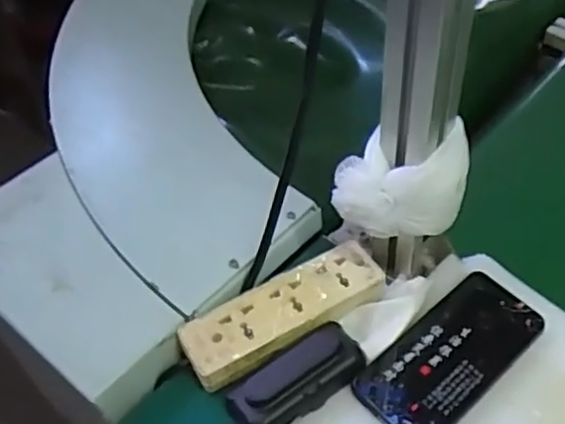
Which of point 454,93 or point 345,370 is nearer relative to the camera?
point 454,93

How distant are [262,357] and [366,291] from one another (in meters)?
0.102

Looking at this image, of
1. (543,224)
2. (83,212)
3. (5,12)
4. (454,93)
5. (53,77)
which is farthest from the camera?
(5,12)

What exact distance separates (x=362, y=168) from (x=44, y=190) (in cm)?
31.3

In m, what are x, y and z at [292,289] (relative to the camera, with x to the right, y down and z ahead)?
(0.009, 0.063, 0.535)

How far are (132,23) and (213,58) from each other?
22.1cm

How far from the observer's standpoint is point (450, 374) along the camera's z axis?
1.588 feet

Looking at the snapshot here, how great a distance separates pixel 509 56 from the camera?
2.730ft

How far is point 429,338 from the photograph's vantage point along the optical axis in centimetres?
50.3

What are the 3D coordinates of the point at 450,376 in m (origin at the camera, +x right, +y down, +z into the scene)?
(0.127, 0.125, 0.483)

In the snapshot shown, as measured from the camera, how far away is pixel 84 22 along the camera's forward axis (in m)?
0.864

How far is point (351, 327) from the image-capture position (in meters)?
0.534

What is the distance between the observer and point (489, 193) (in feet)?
2.831

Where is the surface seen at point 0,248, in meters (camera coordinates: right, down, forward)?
(-0.243, 0.032, 0.590)

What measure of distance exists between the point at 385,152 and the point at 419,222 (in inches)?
2.29

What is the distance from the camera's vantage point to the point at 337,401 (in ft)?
1.586

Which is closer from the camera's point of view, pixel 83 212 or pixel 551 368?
pixel 551 368

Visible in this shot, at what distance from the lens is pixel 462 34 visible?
396 mm

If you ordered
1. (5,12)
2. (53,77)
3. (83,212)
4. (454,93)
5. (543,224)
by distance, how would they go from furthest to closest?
(5,12), (543,224), (53,77), (83,212), (454,93)

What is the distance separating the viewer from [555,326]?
1.663 feet

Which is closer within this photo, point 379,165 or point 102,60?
point 379,165

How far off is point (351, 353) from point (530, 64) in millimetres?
534

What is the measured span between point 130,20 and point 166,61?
0.086 metres
